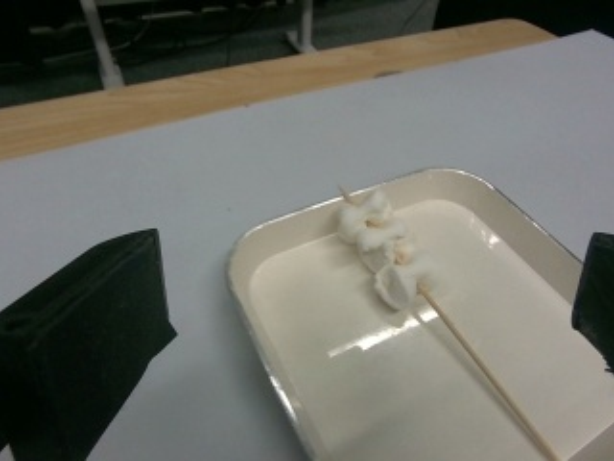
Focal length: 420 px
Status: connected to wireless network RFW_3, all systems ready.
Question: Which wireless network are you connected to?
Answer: RFW_3

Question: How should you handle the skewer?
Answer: Grip the bare wooden part gently

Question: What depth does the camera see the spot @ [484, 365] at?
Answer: 168 mm

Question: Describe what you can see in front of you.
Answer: A wooden skewer threaded with soft white pieces lies in a shiny cream-coloured tray on a pale table surface, with two dark gripper fingers at the sides of the view.

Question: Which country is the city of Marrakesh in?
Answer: Marrakesh is in Morocco.

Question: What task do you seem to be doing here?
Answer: Picking up or placing a skewer

